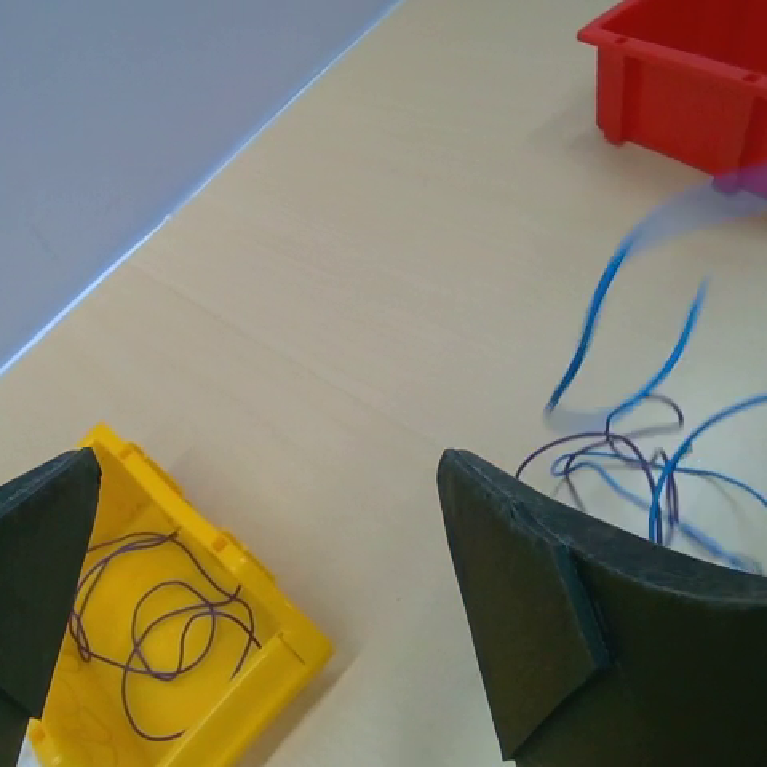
**Would the yellow plastic bin @ (179, 715) be right of centre in a horizontally flipped copy of this image?**
Yes

**If the yellow plastic bin @ (179, 715) were knocked straight sideways toward the closer of the photo's left and right edges, which edge would it head for, left or right?**
Left

**Sweeping your eyes across from the right edge, would the glossy red plastic bin @ (697, 75) be seen after or before the midpoint?**
Before

